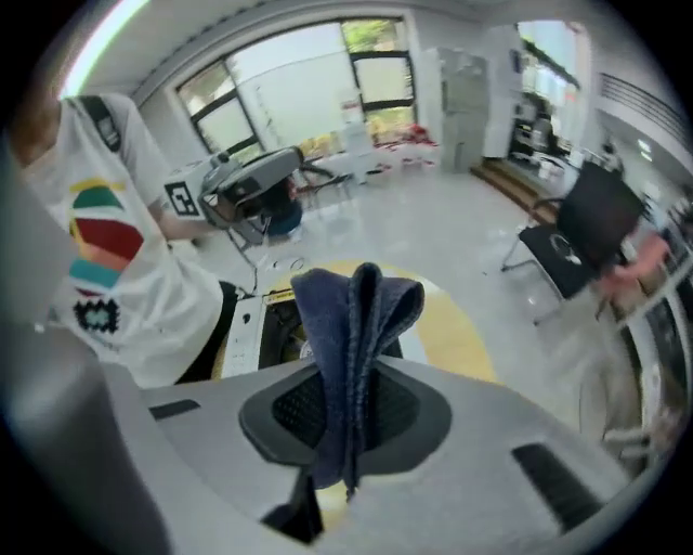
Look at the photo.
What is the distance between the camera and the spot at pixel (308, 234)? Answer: approximately 179 cm
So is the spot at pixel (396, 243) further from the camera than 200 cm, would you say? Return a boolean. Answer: false
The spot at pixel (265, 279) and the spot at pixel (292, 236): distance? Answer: approximately 59 cm
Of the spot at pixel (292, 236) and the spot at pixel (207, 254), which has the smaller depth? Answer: the spot at pixel (292, 236)
